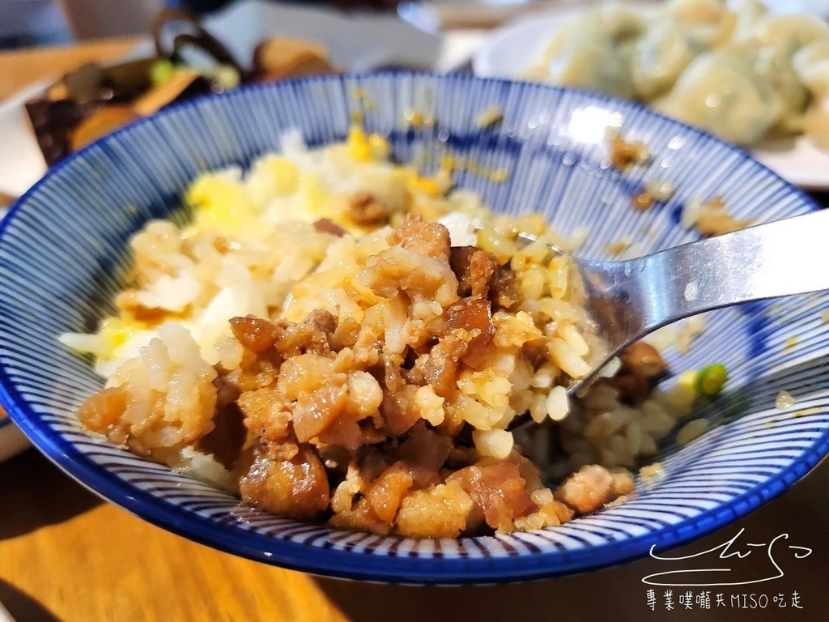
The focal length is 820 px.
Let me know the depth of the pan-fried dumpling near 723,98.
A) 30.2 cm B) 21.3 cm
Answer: A
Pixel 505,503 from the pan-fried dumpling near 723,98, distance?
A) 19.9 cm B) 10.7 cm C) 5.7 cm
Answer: A
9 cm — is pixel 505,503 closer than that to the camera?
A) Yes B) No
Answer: B
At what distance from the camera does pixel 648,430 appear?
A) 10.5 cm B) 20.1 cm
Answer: B
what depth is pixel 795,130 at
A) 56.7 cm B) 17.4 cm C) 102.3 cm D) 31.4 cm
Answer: D
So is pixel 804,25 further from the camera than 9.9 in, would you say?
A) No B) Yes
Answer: B
